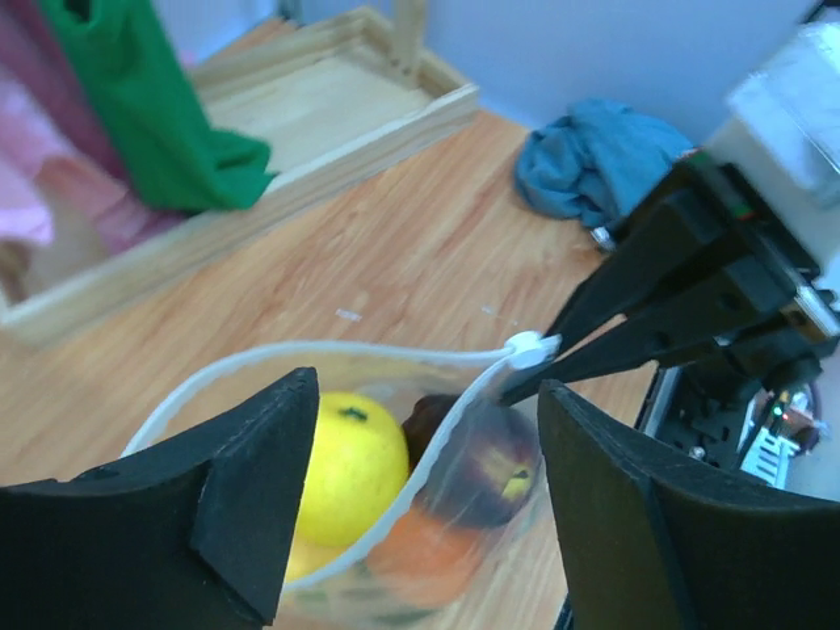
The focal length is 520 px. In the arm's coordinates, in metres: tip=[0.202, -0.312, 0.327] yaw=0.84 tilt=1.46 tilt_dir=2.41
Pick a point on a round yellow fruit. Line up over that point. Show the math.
Round yellow fruit: pixel (357, 473)
Where the gripper would land: (410, 501)
Gap right in the picture: about -0.027 m
Gap up in the picture: about 0.011 m
Picture right, in the arm's axes = (cos(yaw), sin(yaw)) = (cos(0.84), sin(0.84)) = (0.667, 0.745)
Picture up, in the arm's axes = (-sin(yaw), cos(yaw)) = (-0.745, 0.667)
Move = gap right * picture right + gap up * picture up = -0.027 * (0.667, 0.745) + 0.011 * (-0.745, 0.667) = (-0.026, -0.013) m
New position = tip + move = (0.202, -0.312) + (-0.026, -0.013) = (0.176, -0.325) m
Length of the move = sqrt((-0.026)^2 + (-0.013)^2) = 0.029 m
Lined up to begin with (within 0.02 m)? 0.029 >= 0.02, so no
